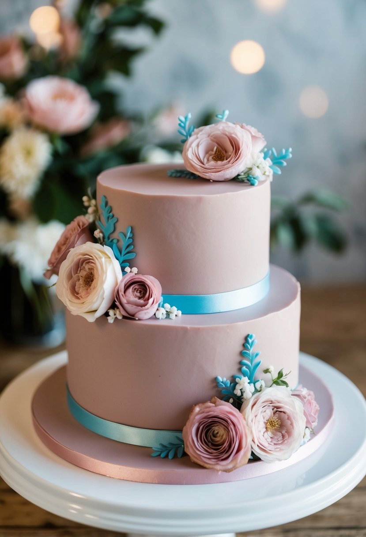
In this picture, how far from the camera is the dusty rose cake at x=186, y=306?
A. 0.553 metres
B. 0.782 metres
B
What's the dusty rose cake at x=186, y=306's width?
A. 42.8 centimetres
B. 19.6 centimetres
B
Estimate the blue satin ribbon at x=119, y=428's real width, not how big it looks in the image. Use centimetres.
1.4 centimetres.
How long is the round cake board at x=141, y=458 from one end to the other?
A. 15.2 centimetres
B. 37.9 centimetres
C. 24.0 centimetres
C
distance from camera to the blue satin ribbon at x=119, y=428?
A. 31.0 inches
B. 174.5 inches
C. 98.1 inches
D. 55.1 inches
A
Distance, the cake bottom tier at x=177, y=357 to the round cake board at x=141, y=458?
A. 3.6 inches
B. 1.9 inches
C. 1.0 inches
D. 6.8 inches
A
